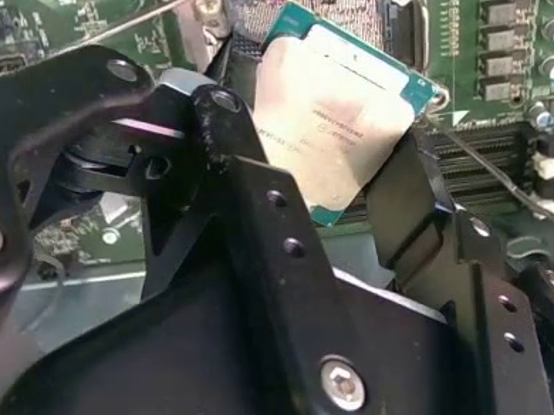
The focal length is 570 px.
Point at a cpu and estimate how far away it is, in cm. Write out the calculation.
Pixel: (337, 105)
Edges: (264, 44), (386, 160)
Span in pixels = √((386 - 264)² + (160 - 44)²) = 168 px
Physical span ≈ 4.6 cm
Distance from the camera = focal length × physical span / span in pixels = 570 × 4.6 / 168 = 15.6 cm
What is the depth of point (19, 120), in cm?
8.4
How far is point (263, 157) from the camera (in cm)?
10.5
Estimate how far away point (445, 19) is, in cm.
20.9
